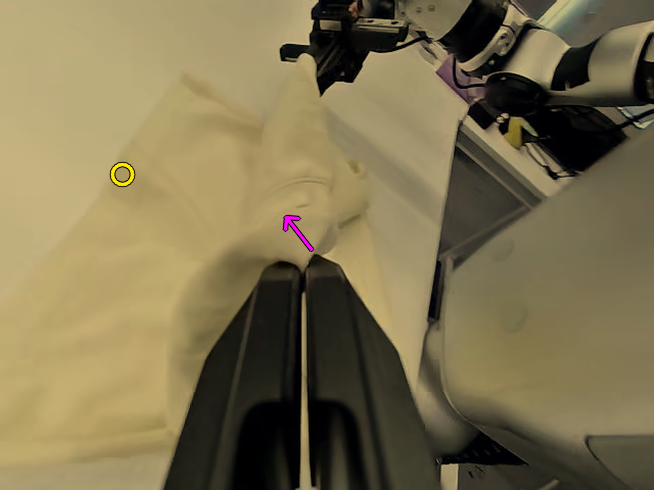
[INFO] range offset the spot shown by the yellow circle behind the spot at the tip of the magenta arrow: 12.2 centimeters.
